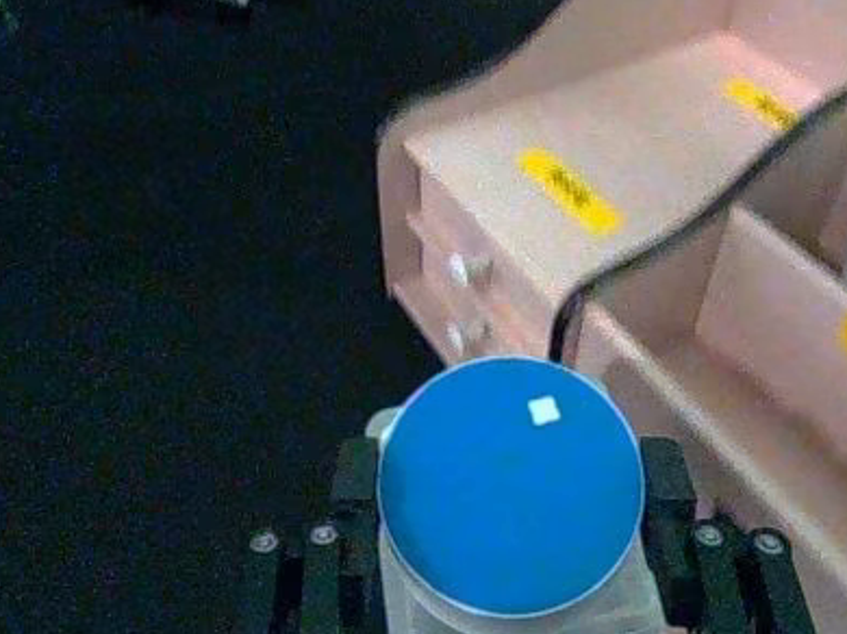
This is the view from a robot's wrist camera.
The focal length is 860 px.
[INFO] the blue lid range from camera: 149 mm
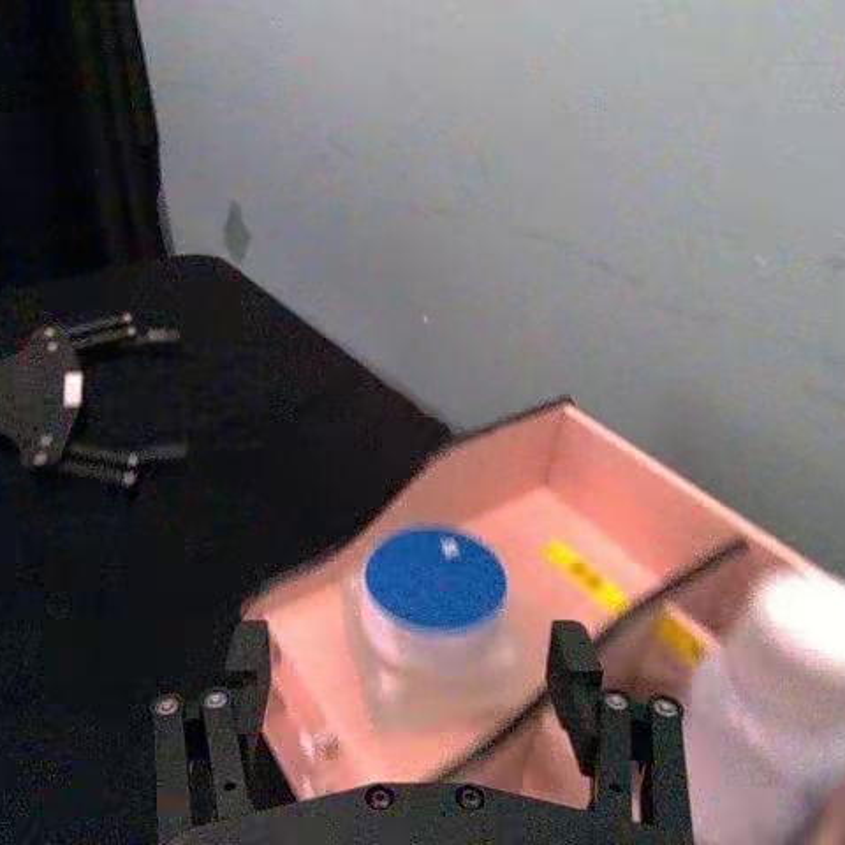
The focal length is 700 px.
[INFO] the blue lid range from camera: 249 mm
